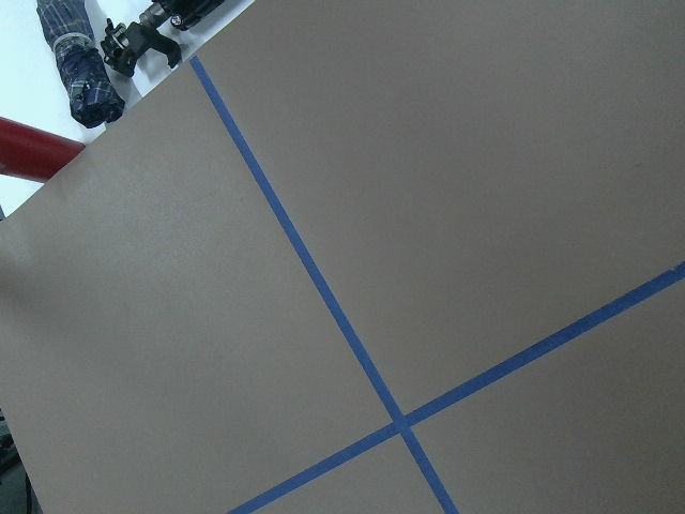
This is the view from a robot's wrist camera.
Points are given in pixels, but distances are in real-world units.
spatial distance the spot at pixel x=54, y=136 to the spot at pixel x=566, y=209 ... 23.1 inches
the spot at pixel x=54, y=136 depth from viewpoint ... 24.1 inches
distance camera to the spot at pixel x=256, y=288 ... 18.3 inches
the spot at pixel x=248, y=132 or the spot at pixel x=566, y=209 farther away ... the spot at pixel x=248, y=132
distance between the spot at pixel x=645, y=449 and the spot at pixel x=621, y=289 ... 4.6 inches
distance from the spot at pixel x=248, y=132 to the spot at pixel x=492, y=335 ... 11.3 inches
the spot at pixel x=492, y=335 distance from viewpoint ... 15.6 inches
the spot at pixel x=645, y=449 observed depth ... 14.2 inches
